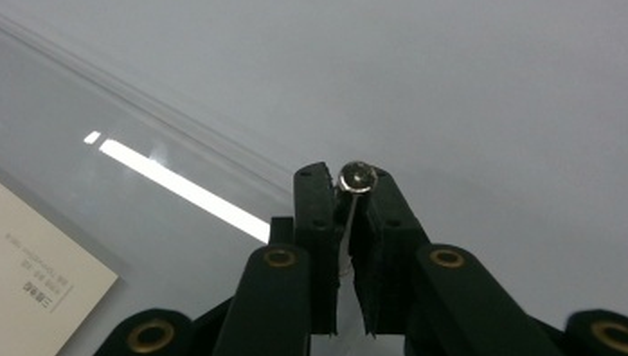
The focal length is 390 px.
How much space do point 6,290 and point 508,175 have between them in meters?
0.170

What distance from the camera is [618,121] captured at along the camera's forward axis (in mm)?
146

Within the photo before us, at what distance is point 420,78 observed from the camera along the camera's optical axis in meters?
0.154

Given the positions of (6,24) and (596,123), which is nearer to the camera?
(596,123)

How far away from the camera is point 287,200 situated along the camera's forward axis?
0.135 meters

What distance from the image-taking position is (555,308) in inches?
4.76

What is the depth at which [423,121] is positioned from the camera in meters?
0.146

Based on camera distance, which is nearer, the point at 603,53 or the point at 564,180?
the point at 564,180

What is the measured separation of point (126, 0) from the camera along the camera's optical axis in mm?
172

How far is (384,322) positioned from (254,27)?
0.435 feet

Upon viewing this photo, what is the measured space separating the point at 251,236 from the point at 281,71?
2.68 inches

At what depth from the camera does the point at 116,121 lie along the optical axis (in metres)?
0.147

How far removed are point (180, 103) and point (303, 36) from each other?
0.188ft

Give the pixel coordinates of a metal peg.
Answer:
[357, 175]

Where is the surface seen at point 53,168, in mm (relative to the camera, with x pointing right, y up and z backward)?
(-95, 4, -139)

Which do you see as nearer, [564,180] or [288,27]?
[564,180]

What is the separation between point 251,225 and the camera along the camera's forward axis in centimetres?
13.1

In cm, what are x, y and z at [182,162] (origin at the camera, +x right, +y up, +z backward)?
(-4.8, 0.6, -14.0)
